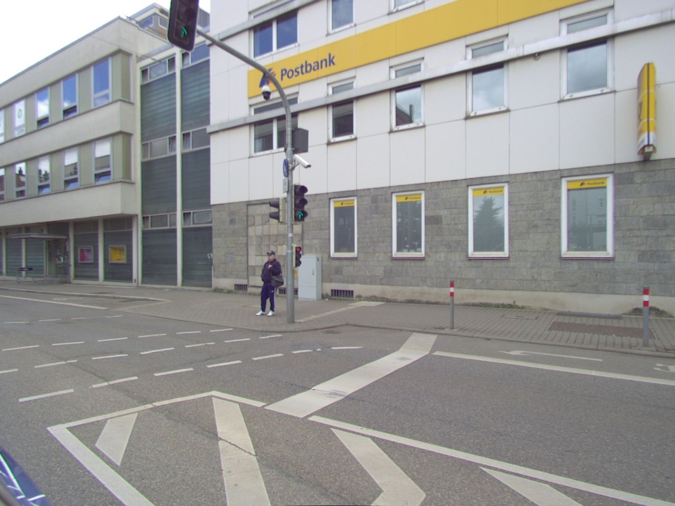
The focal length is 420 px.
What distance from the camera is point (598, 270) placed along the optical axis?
9.83m

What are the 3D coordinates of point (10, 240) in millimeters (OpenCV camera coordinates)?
(-23695, -900, 30396)

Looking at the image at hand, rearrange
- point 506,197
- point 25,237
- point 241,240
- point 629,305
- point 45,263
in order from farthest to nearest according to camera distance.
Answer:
point 45,263, point 25,237, point 241,240, point 506,197, point 629,305

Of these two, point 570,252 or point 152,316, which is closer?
point 570,252

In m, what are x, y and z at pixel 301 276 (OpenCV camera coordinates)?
(-1.20, 0.78, 14.19)

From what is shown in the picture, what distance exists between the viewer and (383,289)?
1289 cm

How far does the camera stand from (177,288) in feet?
64.8

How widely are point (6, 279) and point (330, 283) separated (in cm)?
2922

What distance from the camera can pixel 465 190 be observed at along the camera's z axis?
37.7 feet

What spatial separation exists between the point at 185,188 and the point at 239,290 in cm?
626

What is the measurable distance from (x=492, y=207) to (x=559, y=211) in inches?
64.2

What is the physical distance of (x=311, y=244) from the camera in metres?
14.3

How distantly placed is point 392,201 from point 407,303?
3.02m

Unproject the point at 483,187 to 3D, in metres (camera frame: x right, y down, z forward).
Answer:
(3.91, -1.72, 11.29)

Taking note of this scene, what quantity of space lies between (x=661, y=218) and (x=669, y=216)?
0.49 ft

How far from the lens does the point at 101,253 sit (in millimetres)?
23483

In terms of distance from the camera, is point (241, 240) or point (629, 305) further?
point (241, 240)

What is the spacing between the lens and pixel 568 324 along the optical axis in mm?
8866

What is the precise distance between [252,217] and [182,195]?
225 inches

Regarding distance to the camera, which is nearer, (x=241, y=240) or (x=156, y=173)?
(x=241, y=240)

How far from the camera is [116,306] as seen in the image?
1444cm

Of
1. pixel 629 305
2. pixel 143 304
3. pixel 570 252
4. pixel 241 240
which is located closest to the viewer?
pixel 629 305

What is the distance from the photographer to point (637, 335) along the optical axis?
304 inches
